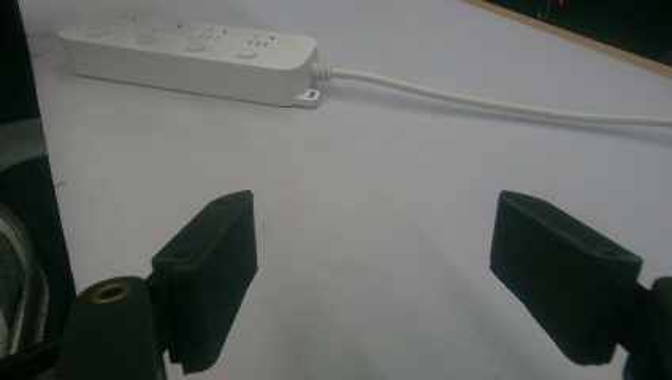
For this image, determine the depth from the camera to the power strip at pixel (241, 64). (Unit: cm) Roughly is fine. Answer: 25 centimeters
